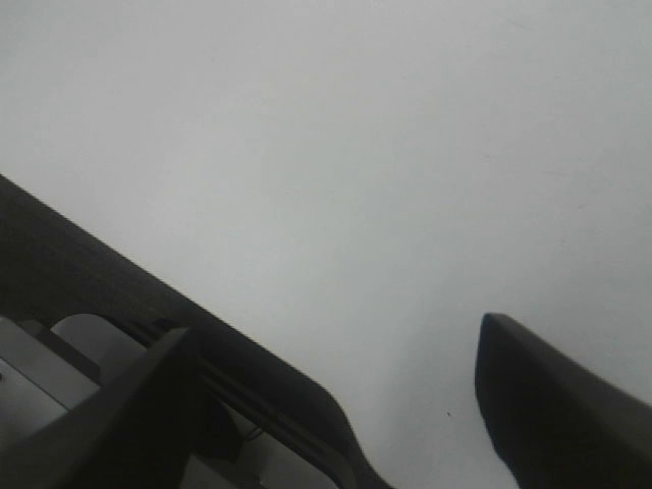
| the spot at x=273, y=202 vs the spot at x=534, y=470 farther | the spot at x=273, y=202 |
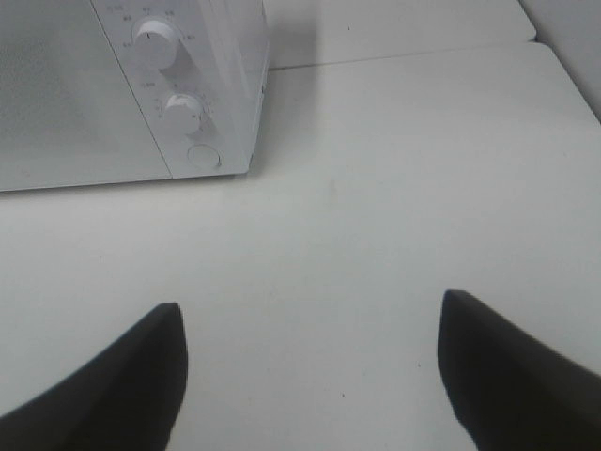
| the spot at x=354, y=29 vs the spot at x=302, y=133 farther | the spot at x=354, y=29 |
